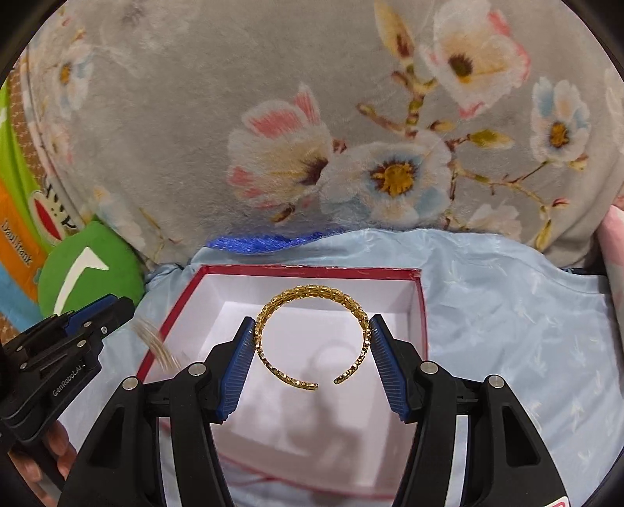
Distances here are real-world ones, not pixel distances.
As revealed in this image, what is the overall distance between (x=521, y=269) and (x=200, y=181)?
0.568 meters

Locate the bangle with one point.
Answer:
[312, 335]

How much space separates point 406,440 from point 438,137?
0.379 m

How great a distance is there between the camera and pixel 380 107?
0.817 ft

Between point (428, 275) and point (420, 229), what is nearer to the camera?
point (428, 275)

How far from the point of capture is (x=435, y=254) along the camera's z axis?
0.355 m

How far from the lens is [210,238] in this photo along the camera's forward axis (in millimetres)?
468

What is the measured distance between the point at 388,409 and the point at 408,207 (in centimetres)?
30.1

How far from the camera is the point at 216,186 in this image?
1.215 feet

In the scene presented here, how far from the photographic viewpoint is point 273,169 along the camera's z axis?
1.112 ft

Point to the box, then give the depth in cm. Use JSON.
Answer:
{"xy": [312, 270], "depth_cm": 31.4}

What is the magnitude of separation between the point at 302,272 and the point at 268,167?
0.164 m

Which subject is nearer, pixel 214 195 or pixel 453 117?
pixel 453 117

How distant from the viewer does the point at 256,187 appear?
0.369 metres

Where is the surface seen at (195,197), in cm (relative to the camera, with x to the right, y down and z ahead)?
(-21.2, -11.6, 39.0)

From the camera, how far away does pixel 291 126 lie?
28.3 centimetres

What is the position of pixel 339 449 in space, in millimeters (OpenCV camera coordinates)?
(29, 211, 211)

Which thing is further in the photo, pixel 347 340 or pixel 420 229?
pixel 420 229

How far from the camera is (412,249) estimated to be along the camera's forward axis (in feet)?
1.214
